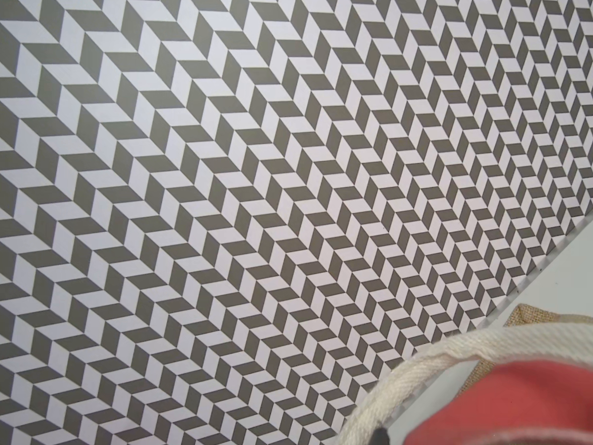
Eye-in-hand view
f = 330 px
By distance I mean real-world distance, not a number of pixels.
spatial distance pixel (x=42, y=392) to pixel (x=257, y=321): 23.3 centimetres
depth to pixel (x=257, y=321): 43.9 centimetres
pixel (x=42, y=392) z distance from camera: 42.3 centimetres
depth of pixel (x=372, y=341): 46.3 centimetres
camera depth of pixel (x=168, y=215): 41.1 centimetres
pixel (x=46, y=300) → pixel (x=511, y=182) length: 60.1 centimetres
